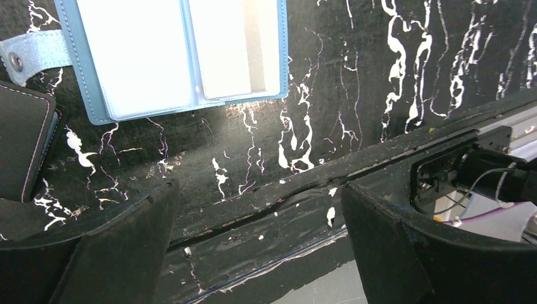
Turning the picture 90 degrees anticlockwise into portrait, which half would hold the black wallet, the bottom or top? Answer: bottom
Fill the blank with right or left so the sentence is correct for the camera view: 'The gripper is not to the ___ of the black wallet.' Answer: left
